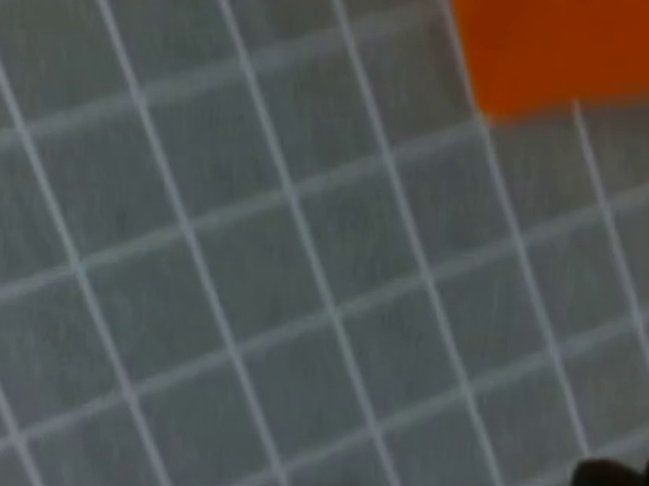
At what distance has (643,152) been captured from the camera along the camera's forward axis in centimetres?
38.9

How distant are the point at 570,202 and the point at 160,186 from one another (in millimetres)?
161

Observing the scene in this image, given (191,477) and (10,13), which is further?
(191,477)

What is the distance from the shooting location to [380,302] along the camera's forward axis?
1.149ft

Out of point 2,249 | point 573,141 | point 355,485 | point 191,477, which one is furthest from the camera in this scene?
point 573,141

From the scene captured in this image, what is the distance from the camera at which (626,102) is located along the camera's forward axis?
1.267 ft

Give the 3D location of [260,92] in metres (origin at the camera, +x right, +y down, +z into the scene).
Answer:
(-0.023, -0.053, 0.333)

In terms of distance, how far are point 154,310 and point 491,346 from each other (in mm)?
132

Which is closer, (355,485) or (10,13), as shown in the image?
(10,13)

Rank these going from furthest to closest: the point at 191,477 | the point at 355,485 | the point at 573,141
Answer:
the point at 573,141 → the point at 355,485 → the point at 191,477

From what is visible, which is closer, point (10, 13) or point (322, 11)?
point (10, 13)

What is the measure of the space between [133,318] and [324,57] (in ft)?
0.38

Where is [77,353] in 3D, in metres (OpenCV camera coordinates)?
(-0.082, 0.037, 0.311)

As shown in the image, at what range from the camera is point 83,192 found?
31.2 cm

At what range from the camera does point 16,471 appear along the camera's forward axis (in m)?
0.30

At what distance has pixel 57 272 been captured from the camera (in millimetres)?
309

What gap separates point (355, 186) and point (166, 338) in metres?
0.09

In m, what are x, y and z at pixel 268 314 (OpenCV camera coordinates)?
(-0.020, 0.026, 0.335)

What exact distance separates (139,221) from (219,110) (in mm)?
48

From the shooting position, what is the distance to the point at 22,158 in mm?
305

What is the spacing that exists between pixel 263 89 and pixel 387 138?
0.05 meters

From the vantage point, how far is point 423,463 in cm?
35.7

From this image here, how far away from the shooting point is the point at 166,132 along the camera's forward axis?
322 mm
